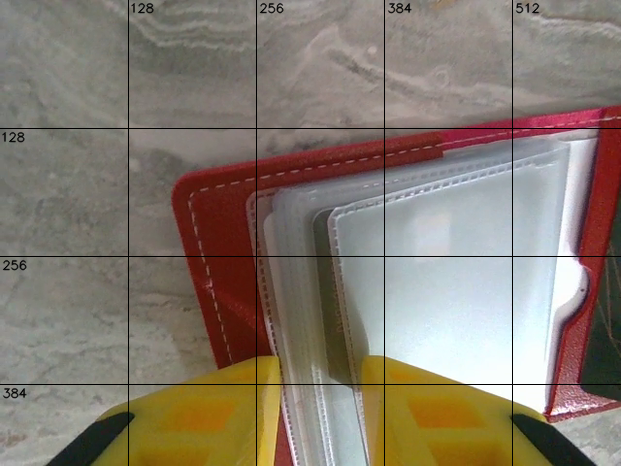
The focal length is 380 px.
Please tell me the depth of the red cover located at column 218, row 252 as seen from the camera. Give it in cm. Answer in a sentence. The camera is 8.1 cm from the red cover located at column 218, row 252.
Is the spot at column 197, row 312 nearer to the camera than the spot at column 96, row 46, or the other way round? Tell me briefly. The spot at column 96, row 46, I think.
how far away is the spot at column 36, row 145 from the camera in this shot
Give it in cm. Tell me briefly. Looks like 7.0 cm.
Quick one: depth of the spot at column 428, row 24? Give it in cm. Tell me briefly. Roughly 7.8 cm.
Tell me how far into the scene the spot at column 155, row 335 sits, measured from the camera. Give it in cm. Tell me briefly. Estimated at 8.9 cm.
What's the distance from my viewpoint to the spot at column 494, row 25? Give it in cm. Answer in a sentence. Its depth is about 8.2 cm.
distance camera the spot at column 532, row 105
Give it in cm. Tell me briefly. 9.0 cm.
